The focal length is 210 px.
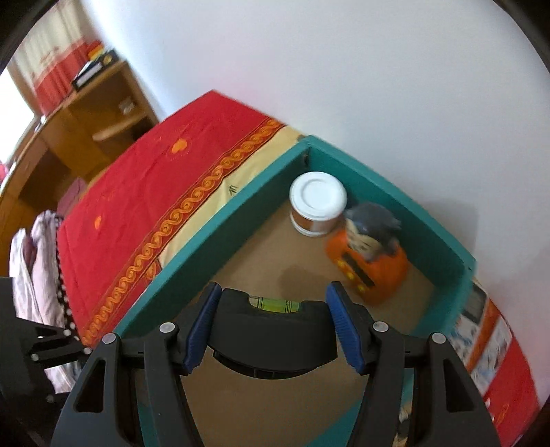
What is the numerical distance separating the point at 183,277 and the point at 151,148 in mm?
245

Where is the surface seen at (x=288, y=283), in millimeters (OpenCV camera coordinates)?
(12, 49, 190)

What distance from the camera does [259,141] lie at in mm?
265

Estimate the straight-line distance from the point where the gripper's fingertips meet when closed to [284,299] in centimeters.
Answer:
6.2

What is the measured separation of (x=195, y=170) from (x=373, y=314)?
0.865 feet

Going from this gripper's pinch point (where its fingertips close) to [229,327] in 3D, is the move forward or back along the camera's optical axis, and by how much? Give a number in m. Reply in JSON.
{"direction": "back", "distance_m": 0.041}

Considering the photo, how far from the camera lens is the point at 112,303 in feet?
0.63

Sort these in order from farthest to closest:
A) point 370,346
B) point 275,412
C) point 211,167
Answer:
point 211,167 → point 275,412 → point 370,346

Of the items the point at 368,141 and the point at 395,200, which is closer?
the point at 395,200

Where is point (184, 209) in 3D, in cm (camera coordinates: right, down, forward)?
(-10.7, -2.4, 23.3)

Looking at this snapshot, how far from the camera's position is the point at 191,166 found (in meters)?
0.26

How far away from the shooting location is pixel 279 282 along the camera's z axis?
0.19 metres

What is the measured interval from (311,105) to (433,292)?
24.4 cm

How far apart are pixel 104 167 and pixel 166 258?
1.45 meters

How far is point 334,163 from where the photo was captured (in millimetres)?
179

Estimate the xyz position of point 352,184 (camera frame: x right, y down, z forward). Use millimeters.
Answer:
(70, -41, 179)

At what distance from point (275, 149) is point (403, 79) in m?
0.18

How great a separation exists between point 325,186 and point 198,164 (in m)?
0.17

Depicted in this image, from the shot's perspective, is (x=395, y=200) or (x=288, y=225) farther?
(x=288, y=225)

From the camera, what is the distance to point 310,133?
24.4cm

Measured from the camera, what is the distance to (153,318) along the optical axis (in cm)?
16.9

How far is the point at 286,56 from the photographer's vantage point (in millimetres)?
173

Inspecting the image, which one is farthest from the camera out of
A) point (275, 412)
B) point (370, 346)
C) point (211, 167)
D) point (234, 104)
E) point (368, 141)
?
point (234, 104)

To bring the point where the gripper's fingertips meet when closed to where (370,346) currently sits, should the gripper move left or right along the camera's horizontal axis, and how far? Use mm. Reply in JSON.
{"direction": "right", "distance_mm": 35}

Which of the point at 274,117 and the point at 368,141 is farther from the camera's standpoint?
the point at 274,117

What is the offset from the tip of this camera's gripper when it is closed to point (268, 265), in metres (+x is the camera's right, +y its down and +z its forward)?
(-0.007, -0.003, 0.069)
